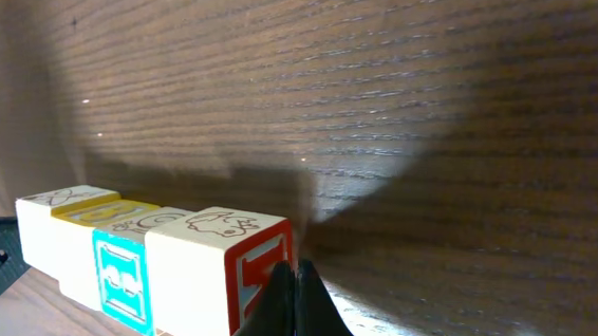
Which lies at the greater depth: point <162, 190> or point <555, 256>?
point <162, 190>
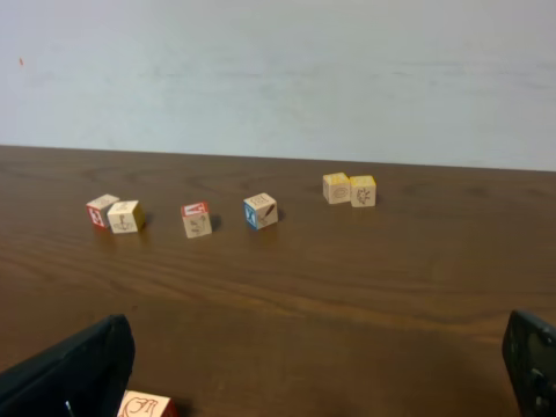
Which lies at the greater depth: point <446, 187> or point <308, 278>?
point <446, 187>
